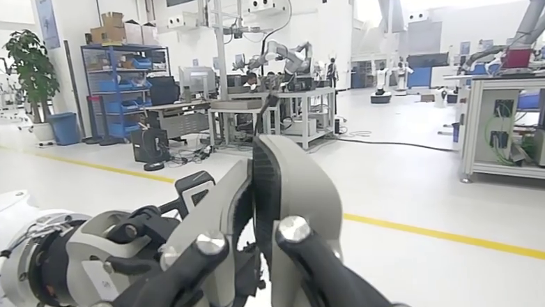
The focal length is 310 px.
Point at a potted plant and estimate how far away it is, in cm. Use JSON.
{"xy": [33, 66], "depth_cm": 418.4}
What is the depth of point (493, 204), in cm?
224.3
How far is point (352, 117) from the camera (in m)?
5.380
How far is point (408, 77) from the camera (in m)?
6.366
